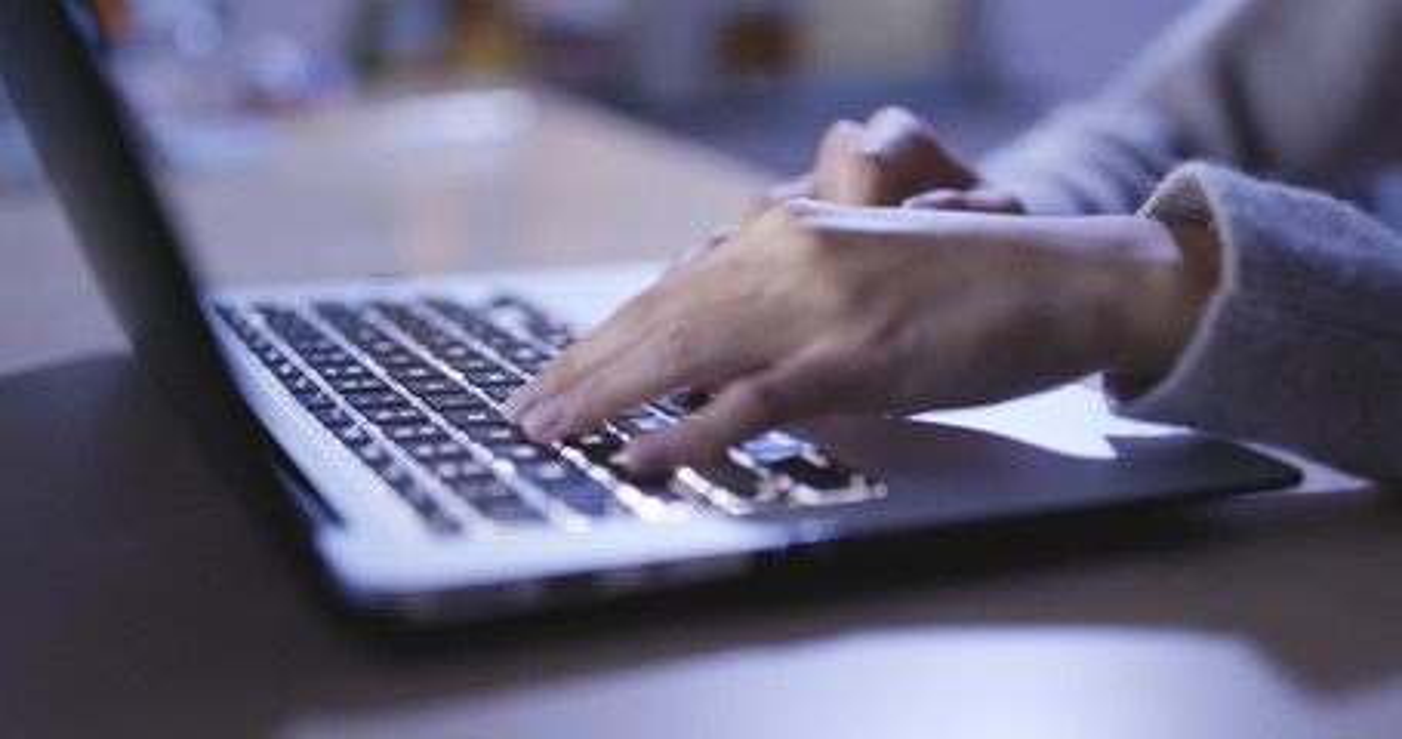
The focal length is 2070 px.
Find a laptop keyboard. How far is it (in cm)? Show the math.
Pixel: (469, 444)
Endpoints: (217, 309), (882, 494)
Apparent size = √((882 − 217)² + (494 − 309)²) = 690 px
True size ≈ 19.0 cm
Distance = focal length × true size / apparent size = 2070 × 19.0 / 690 = 57.0 cm
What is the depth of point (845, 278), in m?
0.54
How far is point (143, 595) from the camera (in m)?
0.49
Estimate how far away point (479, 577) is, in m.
0.45
